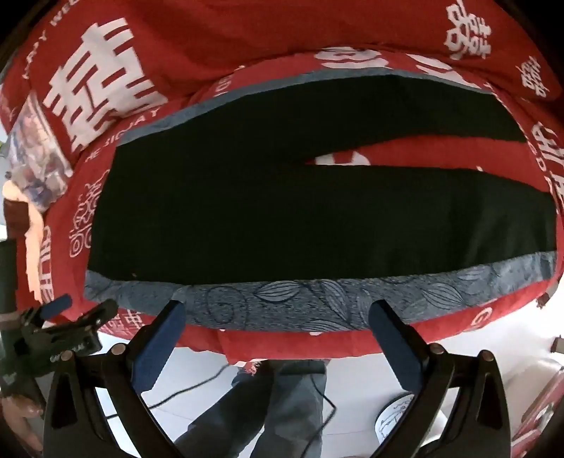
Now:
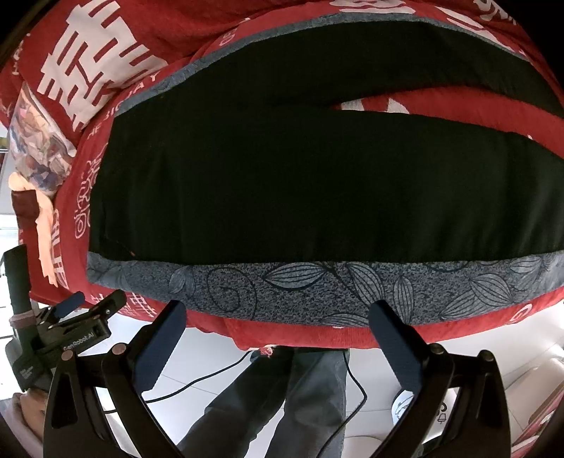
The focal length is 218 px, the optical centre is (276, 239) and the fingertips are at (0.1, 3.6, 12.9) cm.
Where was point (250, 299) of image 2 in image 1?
[242, 311]
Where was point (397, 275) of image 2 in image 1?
[358, 288]
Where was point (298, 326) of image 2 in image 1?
[282, 334]
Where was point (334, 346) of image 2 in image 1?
[311, 356]
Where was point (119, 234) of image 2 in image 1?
[121, 256]
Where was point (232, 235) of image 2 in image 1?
[229, 260]
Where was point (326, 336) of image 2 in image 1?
[305, 344]
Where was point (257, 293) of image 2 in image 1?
[248, 306]
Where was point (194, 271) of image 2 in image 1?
[195, 289]
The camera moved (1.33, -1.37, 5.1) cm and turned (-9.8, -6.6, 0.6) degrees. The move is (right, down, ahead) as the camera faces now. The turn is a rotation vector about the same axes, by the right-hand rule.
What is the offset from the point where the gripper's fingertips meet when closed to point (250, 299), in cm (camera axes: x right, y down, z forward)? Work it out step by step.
In image 1: (242, 311)
Lens distortion: too large to triangulate
Depth by eye: about 18.5 cm
Right of the camera = (x - centre x) * depth / focal length = (250 - 276) * 18.5 / 218 = -2.2 cm
Down from the camera = (y - centre y) * depth / focal length = (299 - 239) * 18.5 / 218 = 5.1 cm
Offset = (right, down, depth) - fingertips = (-2.2, 5.1, 18.5) - (0.1, 3.6, 12.9) = (-2.3, 1.5, 5.6) cm
Between the fingers? no
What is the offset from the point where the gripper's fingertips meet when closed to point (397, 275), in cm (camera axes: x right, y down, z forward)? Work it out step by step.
In image 1: (358, 288)
Lens distortion: large, but it has little effect on this depth
Without the rotation = (358, 288) rotated by (9.8, 6.6, -0.6) degrees = (386, 250)
Shift in y = 250 - 275 = -25 px
Pixels from centre = 250 - 239 = 11 px
Depth = (focal length * move down - pixels from centre * move ahead) / shift = (218 * (-1.37) - 11 * 5.1) / (-25) = (-298.66 - 56.1) / (-25) = -354.76 / (-25) = 14.2 cm
Right of the camera: about 9.0 cm
Down from the camera: about 2.6 cm
Offset = (right, down, depth) - fingertips = (9.0, 2.6, 14.2) - (0.1, 3.6, 12.9) = (8.9, -1.0, 1.3) cm
Between the fingers? no
